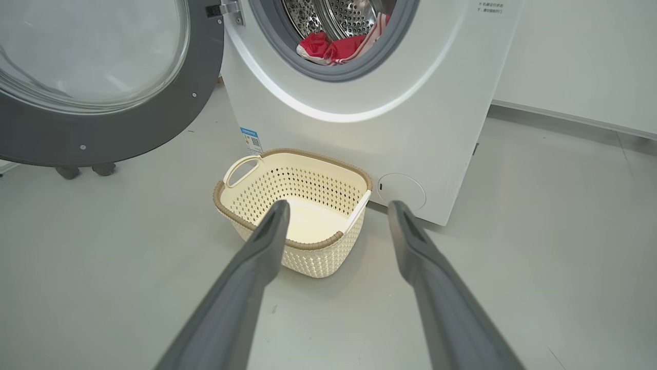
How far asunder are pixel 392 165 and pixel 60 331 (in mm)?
673

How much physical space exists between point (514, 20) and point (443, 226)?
38.7 centimetres

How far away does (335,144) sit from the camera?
0.534 meters

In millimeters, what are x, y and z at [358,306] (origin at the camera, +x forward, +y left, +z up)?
(427, -53, -208)

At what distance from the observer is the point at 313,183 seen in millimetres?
588

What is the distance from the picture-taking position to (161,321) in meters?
0.427

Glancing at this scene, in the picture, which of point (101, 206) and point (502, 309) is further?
point (101, 206)

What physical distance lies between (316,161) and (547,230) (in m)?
0.508

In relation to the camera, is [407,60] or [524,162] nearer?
[407,60]

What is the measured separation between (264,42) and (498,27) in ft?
1.293

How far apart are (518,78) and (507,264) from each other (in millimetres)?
612

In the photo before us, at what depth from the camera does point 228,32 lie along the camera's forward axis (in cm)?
50.4

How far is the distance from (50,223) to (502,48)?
1.015 m

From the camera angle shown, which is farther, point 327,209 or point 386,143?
point 327,209

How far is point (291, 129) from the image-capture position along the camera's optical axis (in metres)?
0.573

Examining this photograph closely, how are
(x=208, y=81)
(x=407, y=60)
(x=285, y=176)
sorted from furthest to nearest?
1. (x=285, y=176)
2. (x=208, y=81)
3. (x=407, y=60)

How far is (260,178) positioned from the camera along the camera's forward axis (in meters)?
0.573

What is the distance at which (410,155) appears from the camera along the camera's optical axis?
46.0cm

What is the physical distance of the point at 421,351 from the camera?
37.1 cm

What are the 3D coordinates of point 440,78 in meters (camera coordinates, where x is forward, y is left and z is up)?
(0.356, -0.161, 0.148)

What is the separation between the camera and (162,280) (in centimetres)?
48.7

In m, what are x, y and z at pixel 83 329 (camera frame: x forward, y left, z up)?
(0.422, 0.427, -0.257)

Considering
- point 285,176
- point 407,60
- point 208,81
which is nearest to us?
point 407,60
